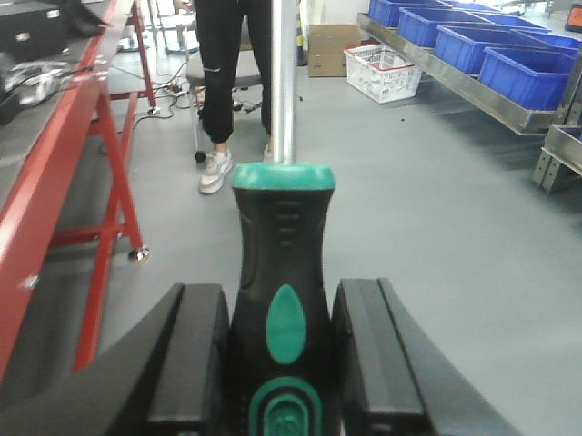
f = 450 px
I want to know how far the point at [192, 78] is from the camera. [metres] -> 2.217
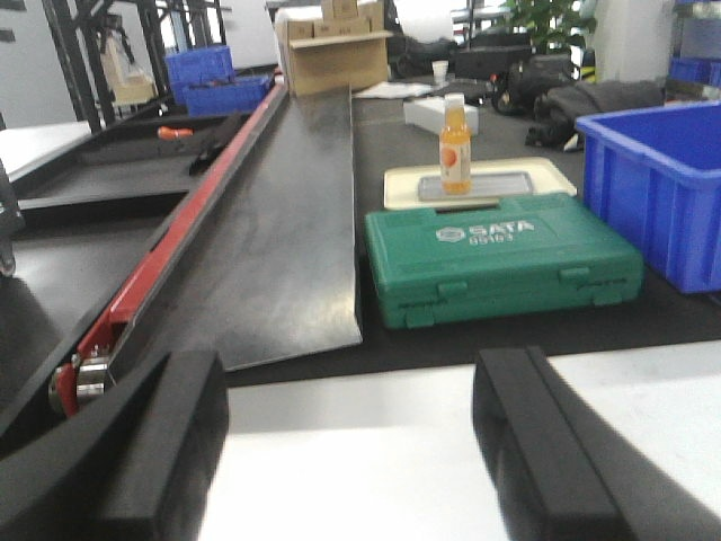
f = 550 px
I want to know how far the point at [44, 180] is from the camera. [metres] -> 2.114
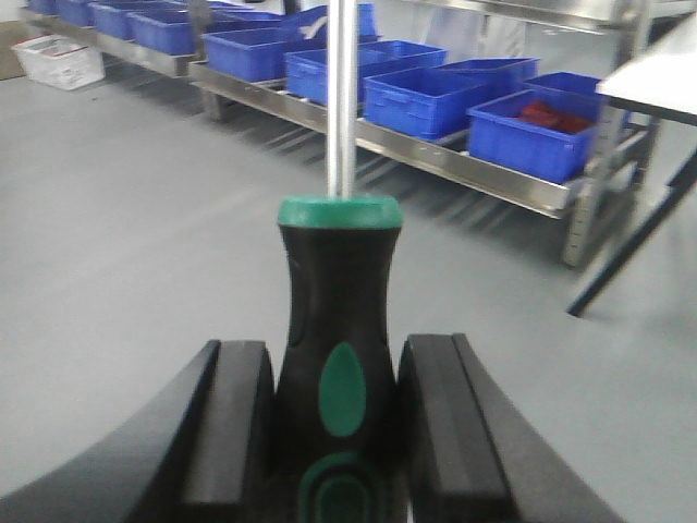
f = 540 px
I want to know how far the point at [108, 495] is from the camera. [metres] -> 0.064
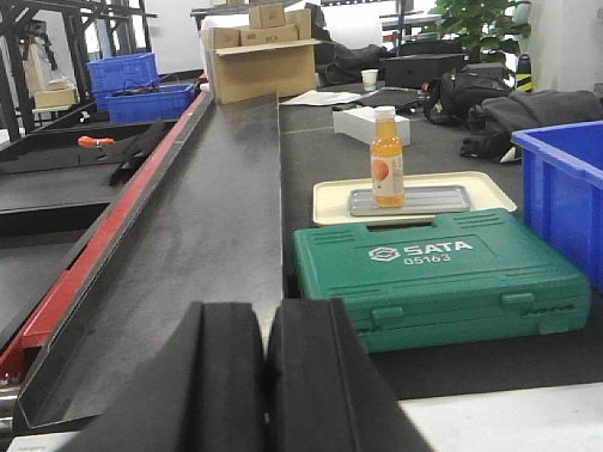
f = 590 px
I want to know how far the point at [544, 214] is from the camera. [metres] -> 0.957
